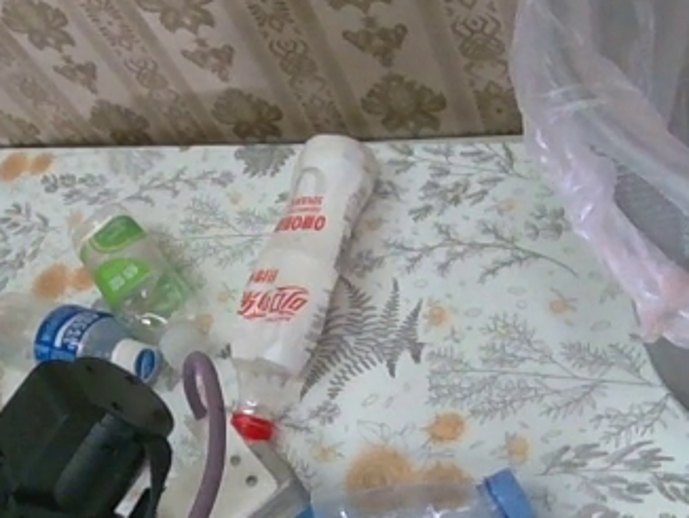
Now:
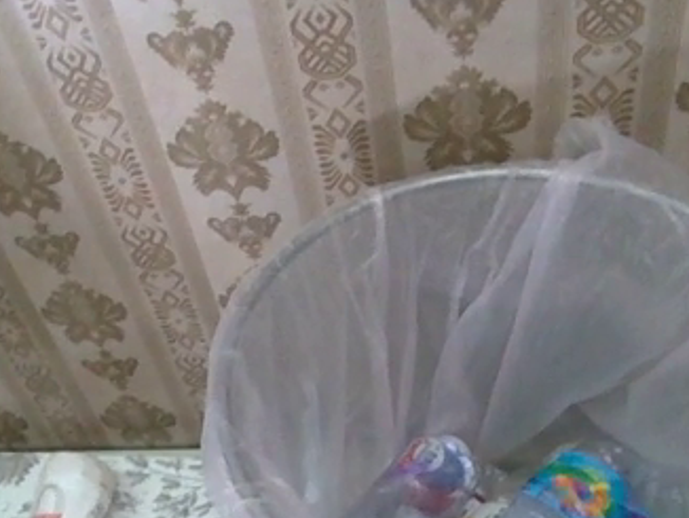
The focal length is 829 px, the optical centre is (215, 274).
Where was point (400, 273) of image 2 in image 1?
out of view
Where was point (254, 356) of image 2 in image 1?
out of view
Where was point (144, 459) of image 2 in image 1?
[409, 147]
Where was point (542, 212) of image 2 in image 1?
out of view
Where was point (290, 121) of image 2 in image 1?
out of view
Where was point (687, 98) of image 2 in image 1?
out of view
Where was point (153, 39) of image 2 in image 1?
out of view
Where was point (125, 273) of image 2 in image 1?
out of view
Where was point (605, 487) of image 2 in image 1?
out of view
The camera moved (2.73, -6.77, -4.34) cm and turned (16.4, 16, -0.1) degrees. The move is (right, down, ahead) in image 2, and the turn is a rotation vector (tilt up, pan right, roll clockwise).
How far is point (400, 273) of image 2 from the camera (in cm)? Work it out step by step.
Same point in image 1: out of view, so can't triangulate
Estimated depth ~ 48.1 cm
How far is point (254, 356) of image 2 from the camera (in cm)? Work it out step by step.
Same point in image 1: out of view, so can't triangulate
Estimated depth ~ 40.6 cm
